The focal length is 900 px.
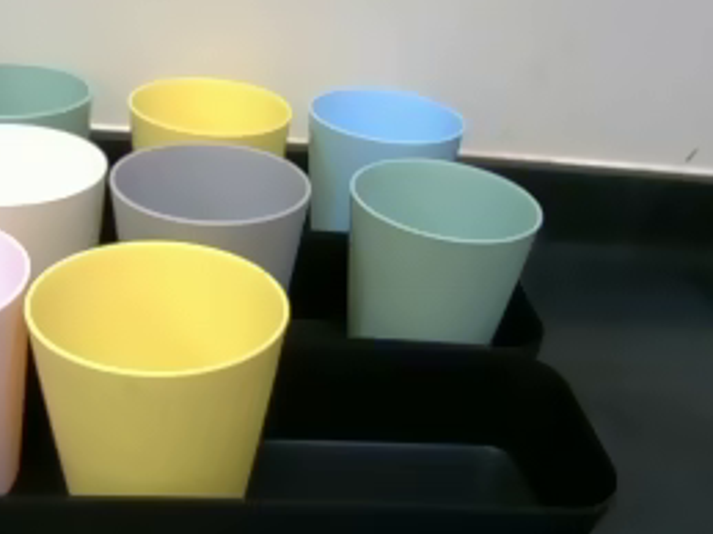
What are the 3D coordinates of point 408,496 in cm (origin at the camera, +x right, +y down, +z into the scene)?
(2.0, 8.8, 33.4)

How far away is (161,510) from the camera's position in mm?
261

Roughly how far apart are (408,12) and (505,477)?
28.2cm

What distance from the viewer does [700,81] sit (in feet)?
1.806

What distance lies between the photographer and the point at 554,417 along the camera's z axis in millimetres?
343

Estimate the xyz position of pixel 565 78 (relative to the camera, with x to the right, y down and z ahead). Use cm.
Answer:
(12.2, -10.9, 54.4)

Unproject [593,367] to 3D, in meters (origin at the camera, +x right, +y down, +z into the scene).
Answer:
(0.115, 0.050, 0.438)

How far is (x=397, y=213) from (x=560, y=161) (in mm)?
187

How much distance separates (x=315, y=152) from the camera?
1.496ft

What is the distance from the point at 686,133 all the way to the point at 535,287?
0.490ft

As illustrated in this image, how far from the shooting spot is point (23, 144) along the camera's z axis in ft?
1.229

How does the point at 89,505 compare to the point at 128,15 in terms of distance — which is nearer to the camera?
the point at 89,505

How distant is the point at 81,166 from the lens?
372 mm

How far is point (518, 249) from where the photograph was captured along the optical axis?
1.184 feet

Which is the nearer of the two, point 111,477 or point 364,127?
point 111,477

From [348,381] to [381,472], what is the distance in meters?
0.038

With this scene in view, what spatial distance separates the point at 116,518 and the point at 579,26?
39.6 centimetres

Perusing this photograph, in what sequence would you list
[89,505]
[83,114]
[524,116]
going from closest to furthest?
[89,505], [83,114], [524,116]

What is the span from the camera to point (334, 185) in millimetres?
449

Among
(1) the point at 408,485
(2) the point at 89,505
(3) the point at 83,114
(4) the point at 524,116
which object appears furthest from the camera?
(4) the point at 524,116

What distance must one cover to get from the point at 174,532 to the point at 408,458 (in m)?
0.116

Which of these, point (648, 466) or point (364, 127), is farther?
point (364, 127)

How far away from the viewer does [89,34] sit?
0.505 m
